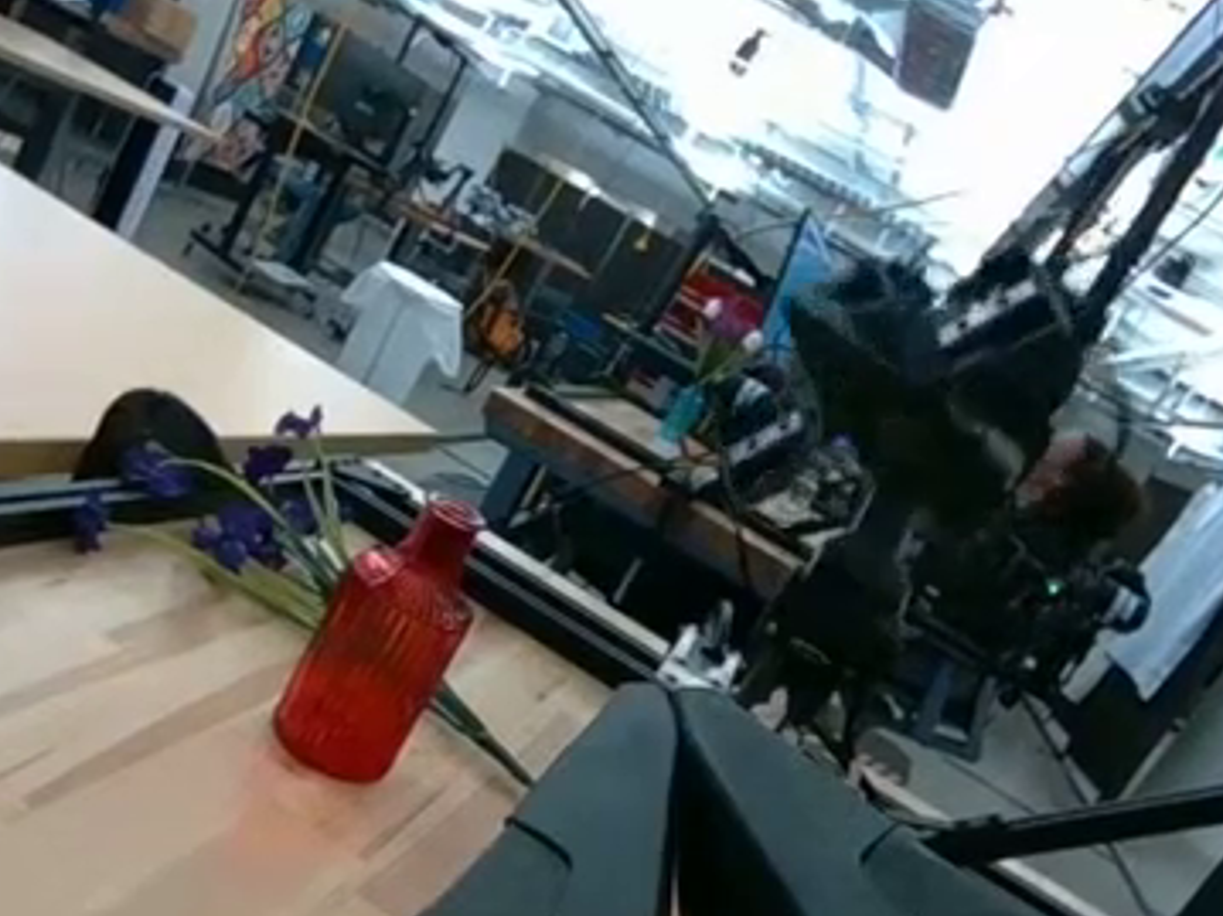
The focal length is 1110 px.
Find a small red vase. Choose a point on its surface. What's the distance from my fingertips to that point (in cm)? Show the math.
Where the fingertips would meet: at (682, 745), depth ≈ 11.0 cm
Small red vase: at (403, 614), depth ≈ 48.6 cm
Ahead = object depth - fingertip depth = 48.6 - 11.0 = 37.6 cm
Right of the fingertips ≈ -8.8 cm
Down from the fingertips ≈ 0.8 cm
Total distance = √(ahead² + right² + down²) = √(37.6² + (-8.8)² + 0.8²) = 38.6 cm
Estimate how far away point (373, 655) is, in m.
0.48
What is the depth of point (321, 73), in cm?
517.9
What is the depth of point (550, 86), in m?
5.38
